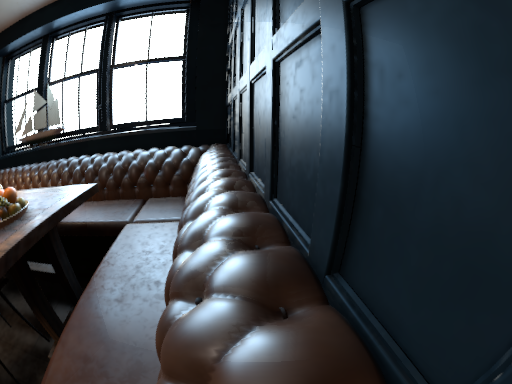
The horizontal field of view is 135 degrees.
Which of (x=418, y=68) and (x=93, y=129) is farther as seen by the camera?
(x=93, y=129)

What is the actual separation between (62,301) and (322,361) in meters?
1.724

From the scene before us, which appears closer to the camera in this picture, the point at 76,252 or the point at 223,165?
the point at 223,165

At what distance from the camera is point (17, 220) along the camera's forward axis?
0.478 meters

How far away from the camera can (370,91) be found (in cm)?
17.2

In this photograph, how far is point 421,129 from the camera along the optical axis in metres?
0.123

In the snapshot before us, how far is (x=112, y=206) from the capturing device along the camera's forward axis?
1.331 meters

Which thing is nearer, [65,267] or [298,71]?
[298,71]

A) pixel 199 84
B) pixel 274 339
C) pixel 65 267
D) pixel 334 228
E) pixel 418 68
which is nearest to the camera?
pixel 418 68

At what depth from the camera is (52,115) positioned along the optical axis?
137.0 centimetres

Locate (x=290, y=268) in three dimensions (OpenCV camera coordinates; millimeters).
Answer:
(45, 100, 268)

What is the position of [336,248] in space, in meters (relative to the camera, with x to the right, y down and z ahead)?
(0.096, 0.067, 0.240)

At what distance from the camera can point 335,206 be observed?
228 mm

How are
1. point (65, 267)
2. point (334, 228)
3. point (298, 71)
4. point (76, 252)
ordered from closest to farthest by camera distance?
point (334, 228) < point (298, 71) < point (65, 267) < point (76, 252)

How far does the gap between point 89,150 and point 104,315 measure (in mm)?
1628

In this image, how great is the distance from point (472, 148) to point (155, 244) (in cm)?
107.1

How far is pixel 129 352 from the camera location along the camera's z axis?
39.1 cm

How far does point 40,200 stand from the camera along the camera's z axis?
2.270ft

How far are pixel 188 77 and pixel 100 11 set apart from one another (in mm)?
1283

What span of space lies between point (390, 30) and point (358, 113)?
0.090 metres

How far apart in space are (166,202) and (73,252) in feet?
2.790

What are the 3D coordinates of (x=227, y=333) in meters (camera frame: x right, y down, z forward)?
(-0.029, 0.141, 0.184)

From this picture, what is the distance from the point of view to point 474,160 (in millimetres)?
82
